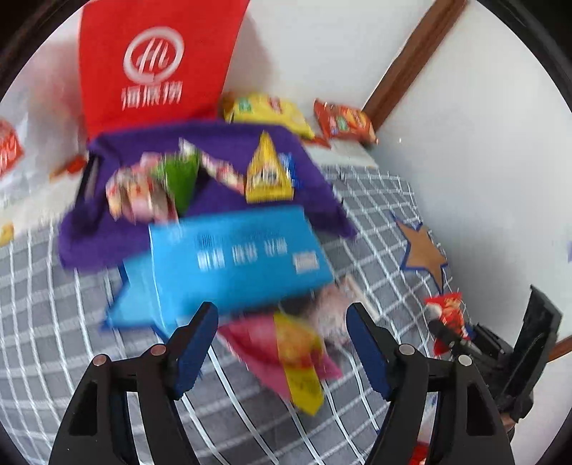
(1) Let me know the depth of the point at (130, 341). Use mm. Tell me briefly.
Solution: About 156 millimetres.
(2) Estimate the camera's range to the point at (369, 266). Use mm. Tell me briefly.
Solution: Roughly 295 millimetres from the viewpoint.
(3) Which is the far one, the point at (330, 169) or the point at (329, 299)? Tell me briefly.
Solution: The point at (330, 169).
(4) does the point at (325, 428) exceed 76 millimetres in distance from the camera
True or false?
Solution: True.
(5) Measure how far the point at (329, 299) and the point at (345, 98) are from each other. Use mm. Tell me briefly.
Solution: Around 550 millimetres, point to point.
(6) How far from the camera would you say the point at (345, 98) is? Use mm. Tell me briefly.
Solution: About 487 millimetres.
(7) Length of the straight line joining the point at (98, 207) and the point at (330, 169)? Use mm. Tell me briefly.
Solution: Roughly 369 millimetres in a straight line.
